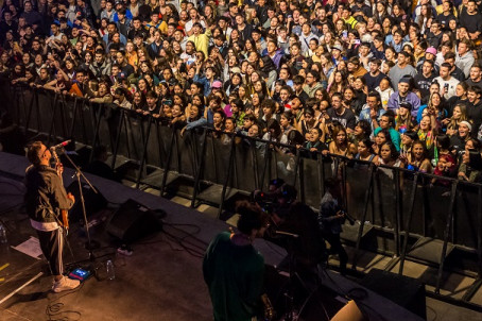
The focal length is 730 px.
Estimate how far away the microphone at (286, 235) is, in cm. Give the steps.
Opposite edges: (274, 232), (298, 236)
Real size across the view ~ 25.7 cm
Size in pixels = sqrt((298 - 274)**2 + (236 - 232)**2) = 24 px
Depth = focal length * real size / size in pixels = 730 * 25.7 / 24 = 781.7 cm
